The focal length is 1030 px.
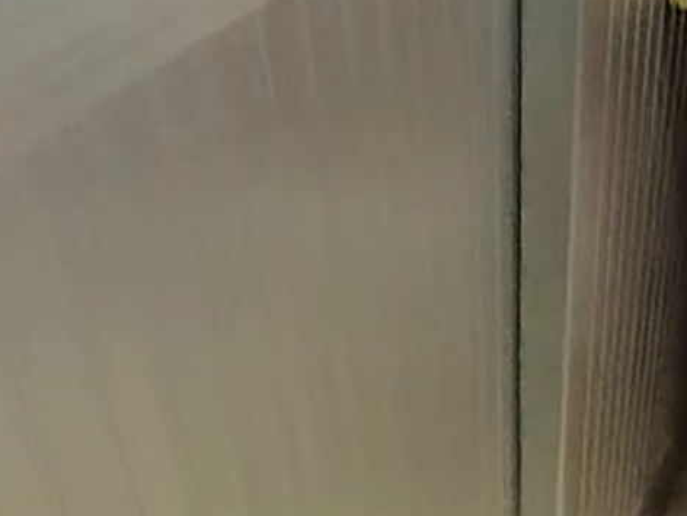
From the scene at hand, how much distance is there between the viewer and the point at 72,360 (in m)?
0.345

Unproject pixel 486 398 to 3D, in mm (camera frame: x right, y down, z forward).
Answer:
(106, 104, 749)

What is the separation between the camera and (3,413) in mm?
328

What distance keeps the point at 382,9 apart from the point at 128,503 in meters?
0.235

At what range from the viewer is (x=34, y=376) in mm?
333

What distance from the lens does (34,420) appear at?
13.33 inches

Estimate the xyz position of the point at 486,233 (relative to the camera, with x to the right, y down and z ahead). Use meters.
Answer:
(0.092, -0.015, 0.648)

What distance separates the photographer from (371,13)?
0.459 metres

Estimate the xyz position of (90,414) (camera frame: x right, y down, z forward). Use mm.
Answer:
(-84, 53, 359)

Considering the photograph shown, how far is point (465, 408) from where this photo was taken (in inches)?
30.21

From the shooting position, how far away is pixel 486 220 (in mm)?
641

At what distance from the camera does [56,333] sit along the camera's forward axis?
0.336 m

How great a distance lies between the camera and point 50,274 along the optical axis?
0.326 meters
